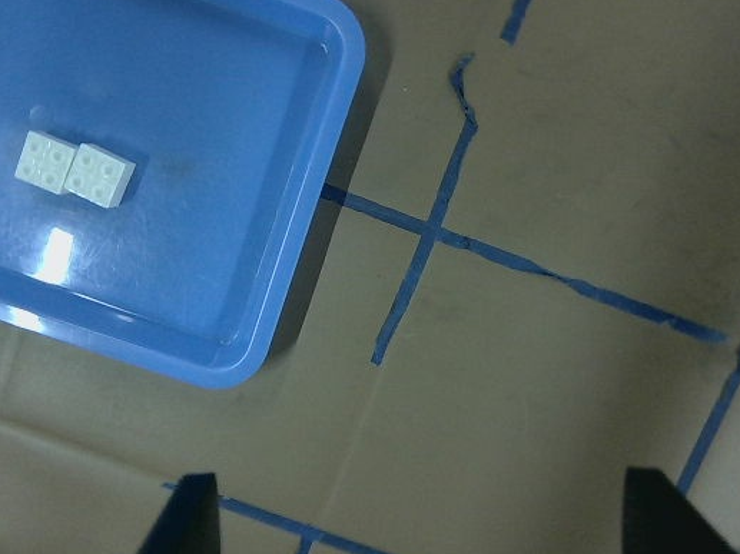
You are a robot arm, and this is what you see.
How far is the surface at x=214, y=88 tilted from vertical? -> 90 deg
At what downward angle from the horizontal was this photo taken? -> 79 deg
